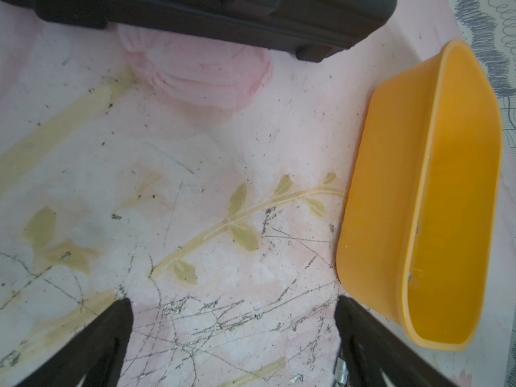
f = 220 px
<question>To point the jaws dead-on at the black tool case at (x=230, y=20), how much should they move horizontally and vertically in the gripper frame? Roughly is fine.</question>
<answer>Left by 2 millimeters, up by 112 millimeters</answer>
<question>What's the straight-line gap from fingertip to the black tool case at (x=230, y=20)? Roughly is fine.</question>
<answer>About 141 millimeters</answer>
